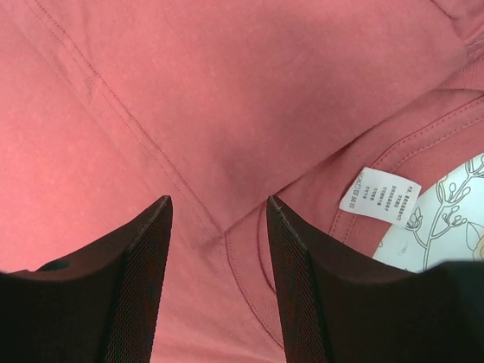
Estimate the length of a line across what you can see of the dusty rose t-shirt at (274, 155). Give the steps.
Physical size ≈ 23.5 cm
Edges: (71, 155), (474, 155)
Size in pixels = 474 - 71 = 403 px
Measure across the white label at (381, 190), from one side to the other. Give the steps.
Physical size ≈ 2.6 cm
Edges: (374, 218), (386, 173)
Size in pixels = √((386 - 374)² + (218 - 173)²) = 47 px
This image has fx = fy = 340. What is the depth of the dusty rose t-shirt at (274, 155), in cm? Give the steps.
Distance = focal length · physical size / size in pixels = 340 · 23.5 / 403 = 19.8 cm
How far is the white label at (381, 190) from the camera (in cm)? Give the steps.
Distance = focal length · physical size / size in pixels = 340 · 2.6 / 47 = 18.8 cm
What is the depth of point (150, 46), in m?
0.196
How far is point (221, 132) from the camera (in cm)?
19.8
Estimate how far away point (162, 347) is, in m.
0.241
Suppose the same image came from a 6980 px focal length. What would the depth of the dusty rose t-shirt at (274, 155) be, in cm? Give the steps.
Distance = focal length · physical size / size in pixels = 6980 · 23.5 / 403 = 407.0 cm
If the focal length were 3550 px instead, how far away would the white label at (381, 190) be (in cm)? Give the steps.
Distance = focal length · physical size / size in pixels = 3550 · 2.6 / 47 = 196.4 cm
